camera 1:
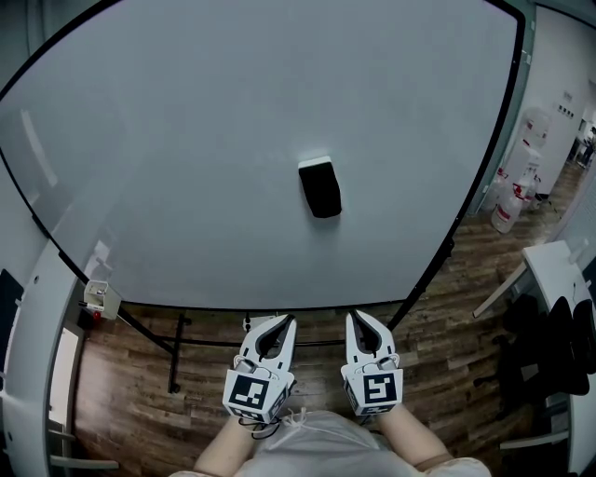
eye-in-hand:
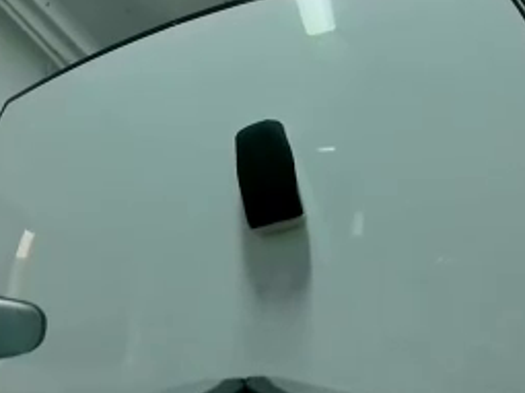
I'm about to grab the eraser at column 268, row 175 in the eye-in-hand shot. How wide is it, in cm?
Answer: 5.7 centimetres
